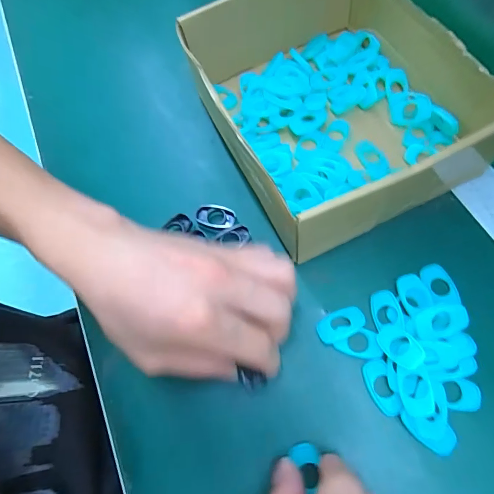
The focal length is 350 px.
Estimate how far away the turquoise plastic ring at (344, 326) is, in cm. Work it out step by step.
Edges: (317, 333), (364, 317)
Physical size ≈ 3.4 cm
Size in pixels = √((364 - 317)² + (333 - 317)²) = 50 px
Depth = focal length × physical size / size in pixels = 350 × 3.4 / 50 = 23.8 cm
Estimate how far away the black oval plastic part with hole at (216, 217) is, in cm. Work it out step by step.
Edges: (195, 214), (237, 221)
Physical size ≈ 3.3 cm
Size in pixels = √((237 - 195)² + (221 - 214)²) = 43 px
Depth = focal length × physical size / size in pixels = 350 × 3.3 / 43 = 26.9 cm
